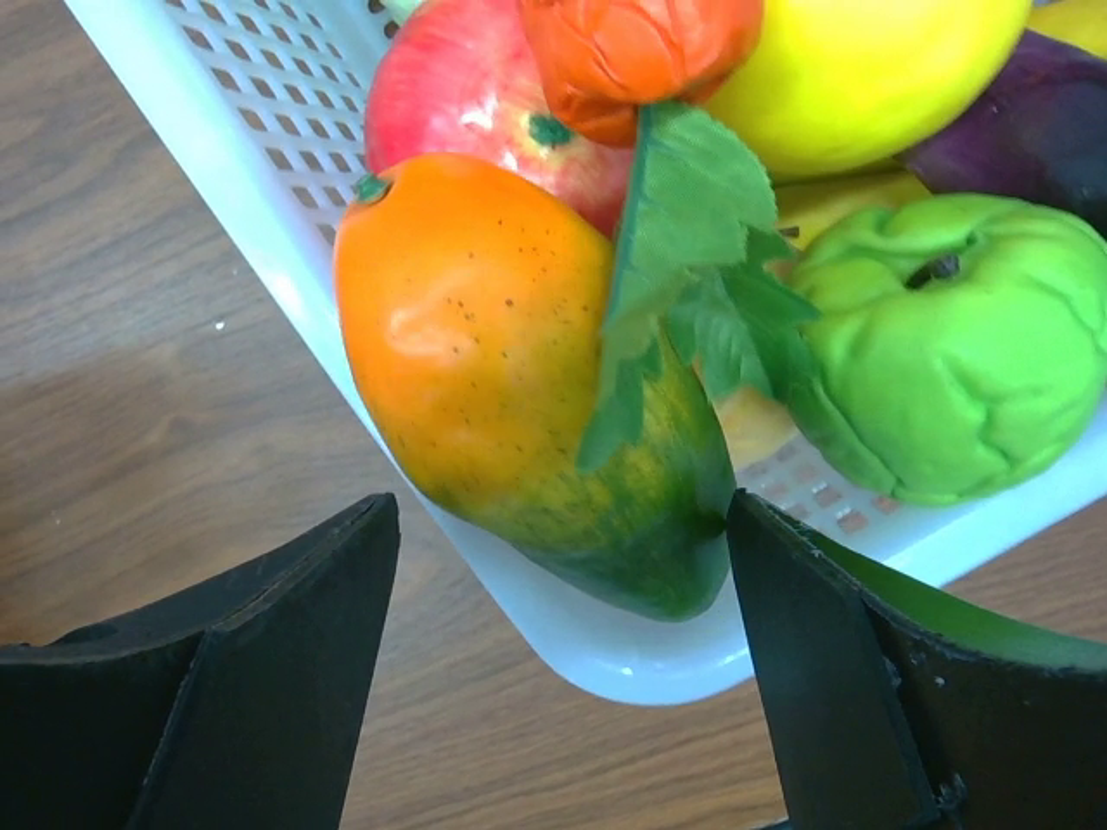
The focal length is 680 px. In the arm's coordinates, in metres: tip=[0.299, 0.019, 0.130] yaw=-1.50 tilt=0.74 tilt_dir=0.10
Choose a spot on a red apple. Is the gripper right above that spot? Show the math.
Red apple: at (455, 87)
Where the gripper would land: (561, 507)
Gap right in the picture ≈ -0.023 m
Gap up in the picture ≈ 0.089 m
Picture right, in the arm's axes = (cos(yaw), sin(yaw)) = (cos(-1.50), sin(-1.50)) = (0.071, -0.997)
Picture up, in the arm's axes = (-sin(yaw), cos(yaw)) = (0.997, 0.071)
Move = gap right · picture right + gap up · picture up = -0.023 · (0.071, -0.997) + 0.089 · (0.997, 0.071) = (0.087, 0.029) m
Goal = tip + move = (0.299, 0.019) + (0.087, 0.029) = (0.386, 0.048) m
Length of the move = √(0.087² + 0.029²) = 0.092 m
Lined up (within 0.02 m)? 0.092 ≥ 0.02, so no
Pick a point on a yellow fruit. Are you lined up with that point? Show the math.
Yellow fruit: at (848, 82)
Where the gripper would land: (561, 507)
Gap right in the picture ≈ 0.055 m
Gap up in the picture ≈ 0.085 m
Picture right, in the arm's axes = (cos(yaw), sin(yaw)) = (cos(-1.50), sin(-1.50)) = (0.071, -0.997)
Picture up, in the arm's axes = (-sin(yaw), cos(yaw)) = (0.997, 0.071)
Move = gap right · picture right + gap up · picture up = 0.055 · (0.071, -0.997) + 0.085 · (0.997, 0.071) = (0.089, -0.049) m
Goal = tip + move = (0.299, 0.019) + (0.089, -0.049) = (0.388, -0.030) m
Length of the move = √(0.089² + (-0.049)²) = 0.102 m
Lined up (within 0.02 m)? 0.102 ≥ 0.02, so no
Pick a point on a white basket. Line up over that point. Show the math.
White basket: at (251, 87)
Where the gripper would land: (561, 507)
Gap right in the picture ≈ -0.075 m
Gap up in the picture ≈ 0.097 m
Picture right, in the arm's axes = (cos(yaw), sin(yaw)) = (cos(-1.50), sin(-1.50)) = (0.071, -0.997)
Picture up, in the arm's axes = (-sin(yaw), cos(yaw)) = (0.997, 0.071)
Move = gap right · picture right + gap up · picture up = -0.075 · (0.071, -0.997) + 0.097 · (0.997, 0.071) = (0.091, 0.082) m
Goal = tip + move = (0.299, 0.019) + (0.091, 0.082) = (0.390, 0.101) m
Length of the move = √(0.091² + 0.082²) = 0.122 m
Lined up before the move (within 0.02 m)? 0.122 ≥ 0.02, so no
